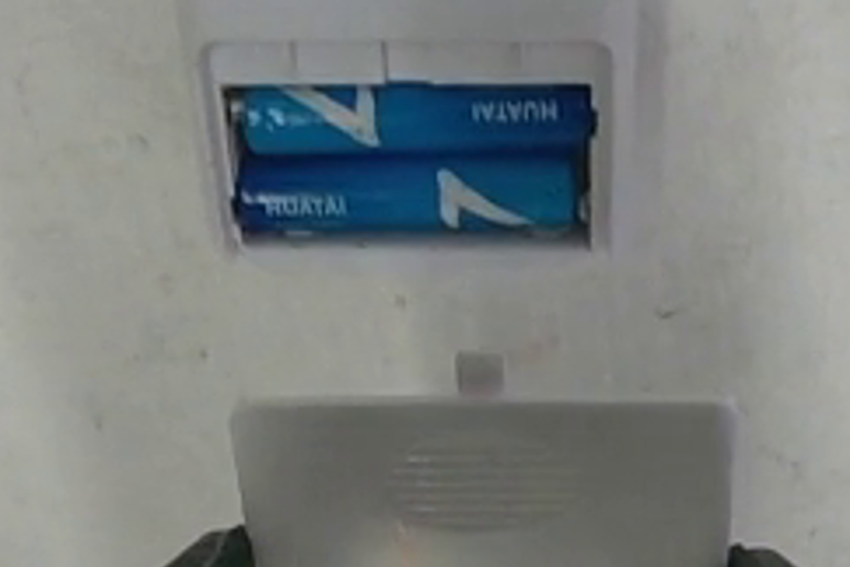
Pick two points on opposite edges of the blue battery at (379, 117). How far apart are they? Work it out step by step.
Real span ≈ 4.4 cm
Edge pixels: (236, 117), (592, 117)
Span in the image = 592 - 236 = 356 px
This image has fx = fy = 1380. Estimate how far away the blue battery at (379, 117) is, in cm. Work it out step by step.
Depth = focal length · real span / span in the image = 1380 · 4.4 / 356 = 17.1 cm
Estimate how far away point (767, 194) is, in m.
0.19
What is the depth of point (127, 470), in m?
0.22
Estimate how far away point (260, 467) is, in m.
0.15
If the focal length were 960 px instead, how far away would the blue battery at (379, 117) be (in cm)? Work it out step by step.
Depth = focal length · real span / span in the image = 960 · 4.4 / 356 = 11.9 cm
